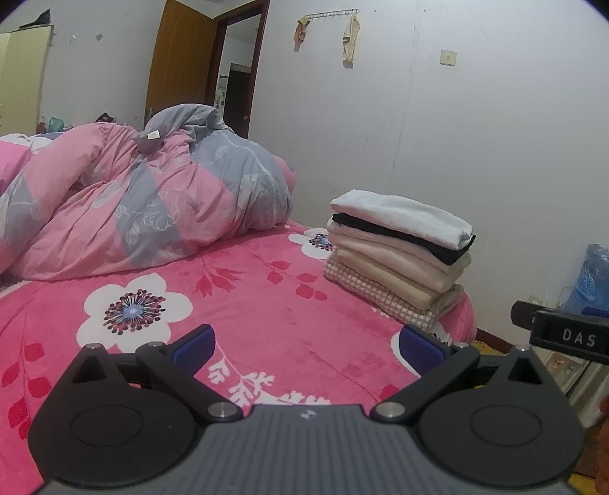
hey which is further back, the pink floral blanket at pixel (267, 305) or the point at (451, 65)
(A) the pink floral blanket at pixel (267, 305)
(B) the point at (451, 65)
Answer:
B
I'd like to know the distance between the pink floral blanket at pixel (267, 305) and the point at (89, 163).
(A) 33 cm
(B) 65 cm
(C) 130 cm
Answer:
B
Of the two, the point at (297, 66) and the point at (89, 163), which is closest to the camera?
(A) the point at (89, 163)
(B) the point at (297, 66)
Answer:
A
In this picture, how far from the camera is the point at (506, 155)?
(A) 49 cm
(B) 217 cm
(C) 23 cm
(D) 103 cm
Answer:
D
